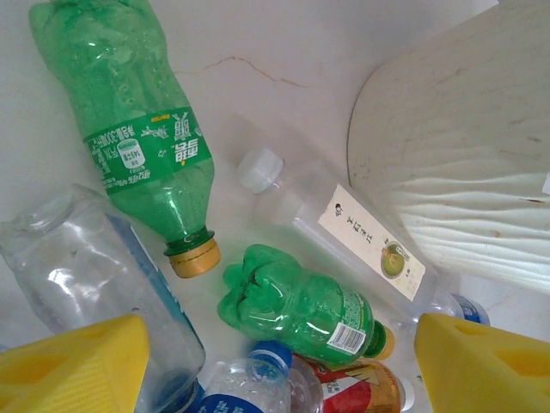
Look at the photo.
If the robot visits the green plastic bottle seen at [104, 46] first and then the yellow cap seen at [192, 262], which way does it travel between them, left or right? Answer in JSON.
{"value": "right"}
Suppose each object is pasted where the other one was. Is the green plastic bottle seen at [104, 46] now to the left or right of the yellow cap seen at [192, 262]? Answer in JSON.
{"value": "right"}
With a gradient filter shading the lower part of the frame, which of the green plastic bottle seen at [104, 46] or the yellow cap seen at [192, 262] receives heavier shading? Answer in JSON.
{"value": "the yellow cap"}
